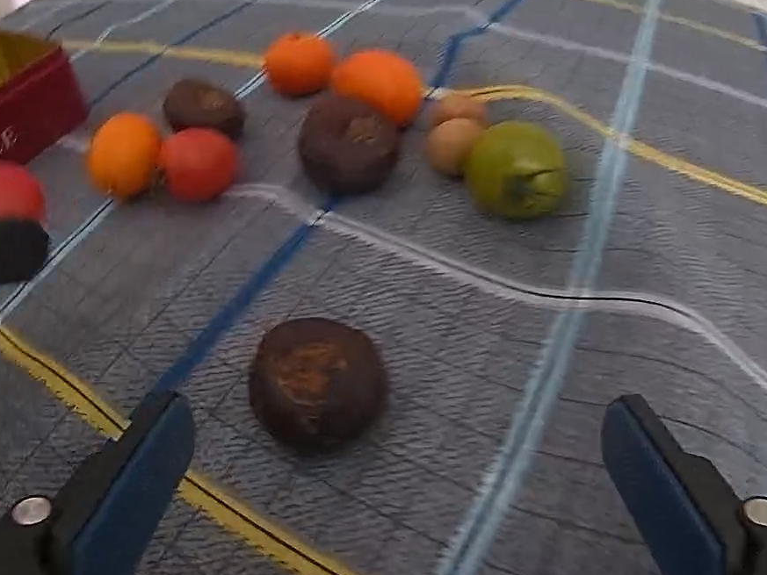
Q: Supposing the image were spun a quarter turn four times, would the dark fruit at (318, 385) lie to the left or right of the green tomato at (514, 171)?
A: left
Q: Suppose a depth-based mist overlay is applied to the picture. Which of the red tomato at (201, 160) or the dark fruit at (318, 385) would be hidden more by the mist?
A: the red tomato
Q: To pass between the red tomato at (201, 160) and the green tomato at (514, 171) without going around either, which side of the green tomato at (514, 171) should the fingers skim past, right or left?
A: left
Q: Suppose wrapping paper unrolled sideways across the frame reached the small orange oval fruit at (382, 80) first and the red tomato at (201, 160) second. Which edge, left or right, did it start at?
A: right
Q: To drag a selection box from the center of the small orange oval fruit at (382, 80) to the center of the green tomato at (514, 171) in top-origin pixel coordinates, would the y displacement be negative or positive?
A: positive
